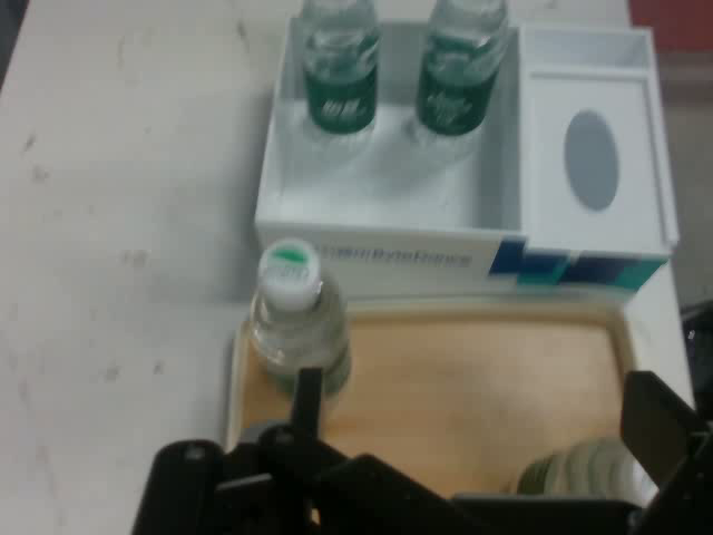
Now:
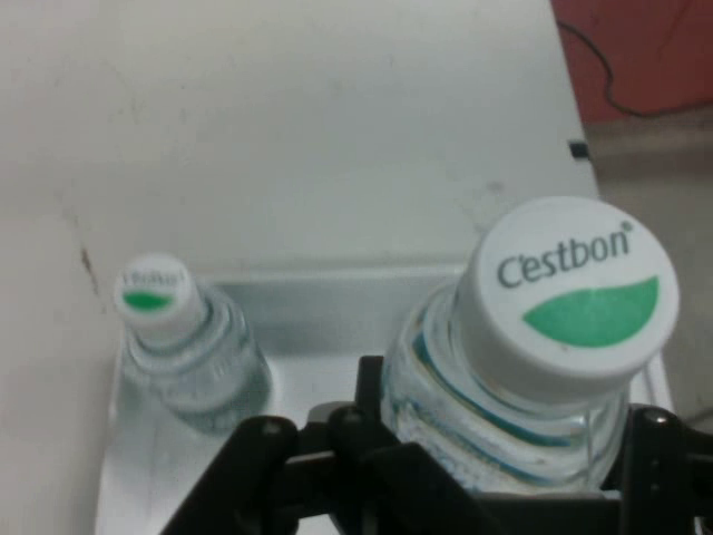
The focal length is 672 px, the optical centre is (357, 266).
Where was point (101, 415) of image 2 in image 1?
[249, 129]
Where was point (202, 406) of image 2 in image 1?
[339, 79]
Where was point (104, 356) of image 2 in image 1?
[252, 92]
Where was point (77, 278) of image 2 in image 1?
[233, 41]
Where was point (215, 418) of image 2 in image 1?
[342, 101]
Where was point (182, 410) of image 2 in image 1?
[325, 83]
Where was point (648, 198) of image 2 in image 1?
[682, 122]
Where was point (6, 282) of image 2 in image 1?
[182, 40]
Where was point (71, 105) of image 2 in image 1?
out of view
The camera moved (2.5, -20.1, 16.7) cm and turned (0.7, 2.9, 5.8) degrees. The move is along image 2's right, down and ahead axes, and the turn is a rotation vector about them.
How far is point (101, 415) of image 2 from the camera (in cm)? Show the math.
Same point in image 1: (249, 129)
Lens distortion: small
Without the rotation = (249, 129) rotated by (-0.7, -2.9, -5.8) degrees = (201, 150)
Shift in y = 150 - 415 = -265 px
Pixels from centre = 150 - 266 = -116 px
Depth = (focal length × move down - pixels from centre × move ahead) / shift = (672 × (-20.1) - (-116) × 16.7) / (-265) = (-13507.2 - (-1937.2)) / (-265) = -11570 / (-265) = 43.7 cm
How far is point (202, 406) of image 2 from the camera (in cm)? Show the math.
Same point in image 1: (339, 79)
Lens distortion: small
Without the rotation = (339, 79) rotated by (-0.7, -2.9, -5.8) degrees = (287, 92)
Shift in y = 92 - 406 = -314 px
Pixels from centre = 92 - 266 = -174 px
Depth = (focal length × move down - pixels from centre × move ahead) / shift = (672 × (-20.1) - (-174) × 16.7) / (-314) = (-13507.2 - (-2905.8)) / (-314) = -10601.4 / (-314) = 33.8 cm
